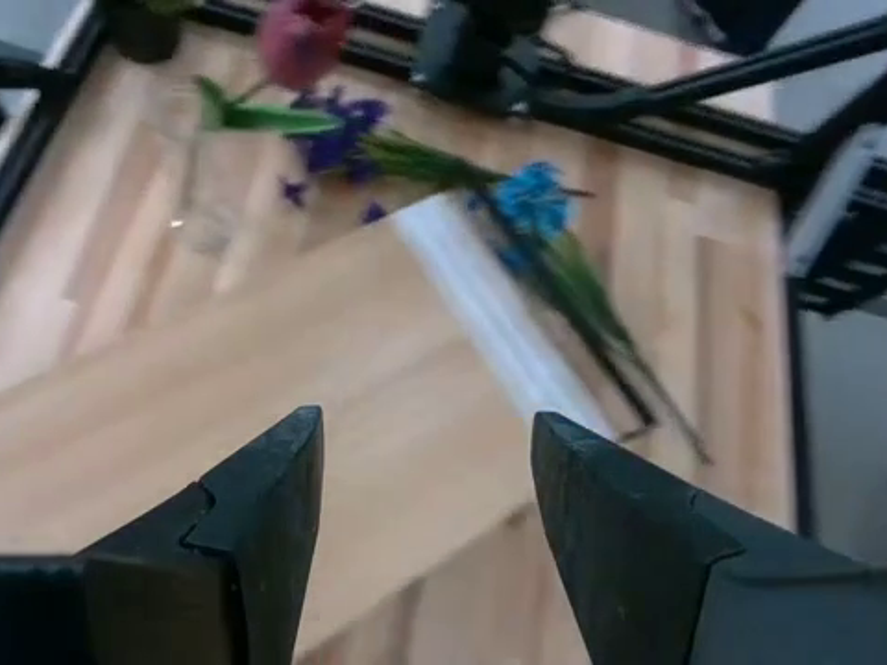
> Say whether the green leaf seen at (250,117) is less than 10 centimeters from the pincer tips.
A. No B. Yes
A
